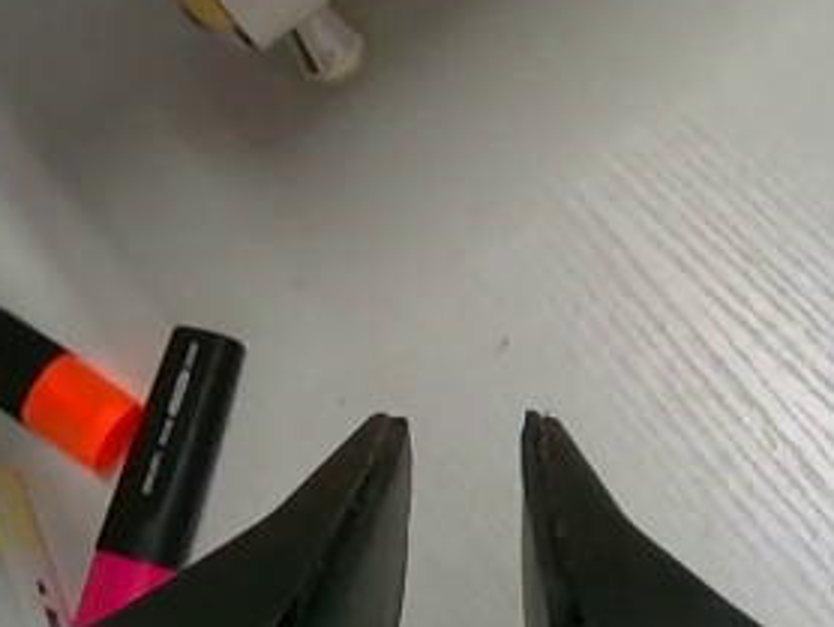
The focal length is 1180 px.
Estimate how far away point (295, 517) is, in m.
0.107
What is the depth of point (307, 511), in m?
0.109
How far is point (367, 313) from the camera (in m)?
0.369
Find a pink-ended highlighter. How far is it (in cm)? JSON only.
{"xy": [148, 523], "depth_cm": 35.0}
